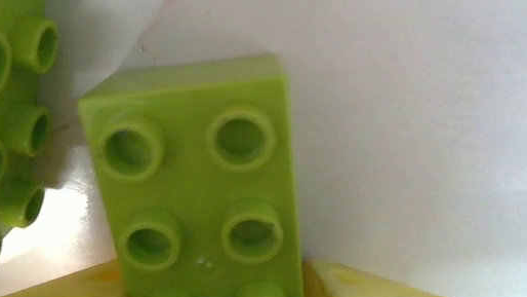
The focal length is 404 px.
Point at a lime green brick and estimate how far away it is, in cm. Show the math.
Location: (195, 193)
Opposite edges: (111, 230), (297, 215)
Span in the image = sqrt((297 - 111)^2 + (230 - 215)^2) = 187 px
Physical span ≈ 3.1 cm
Distance = focal length * physical span / span in the image = 404 * 3.1 / 187 = 6.7 cm
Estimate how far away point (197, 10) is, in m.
0.07
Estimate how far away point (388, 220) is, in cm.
8.7
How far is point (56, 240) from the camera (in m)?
0.09
